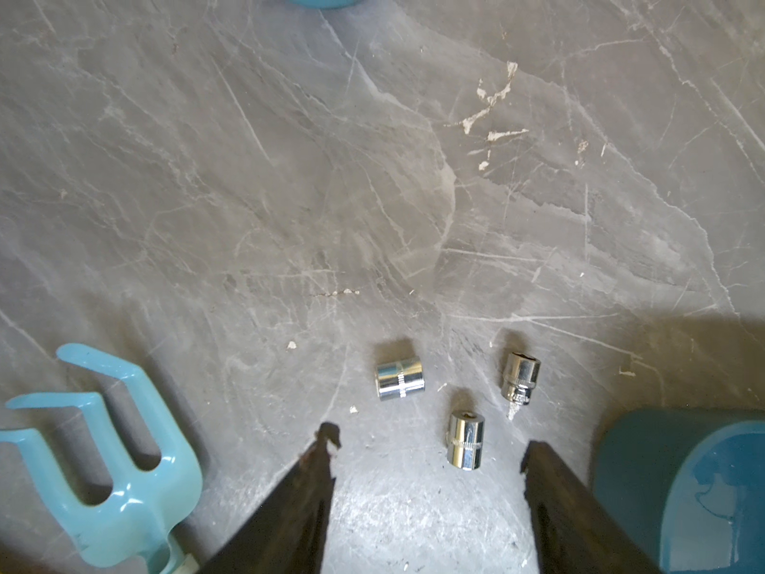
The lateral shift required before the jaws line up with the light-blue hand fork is 6 inches to the left.
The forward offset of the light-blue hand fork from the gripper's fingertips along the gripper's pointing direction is 1 inch.
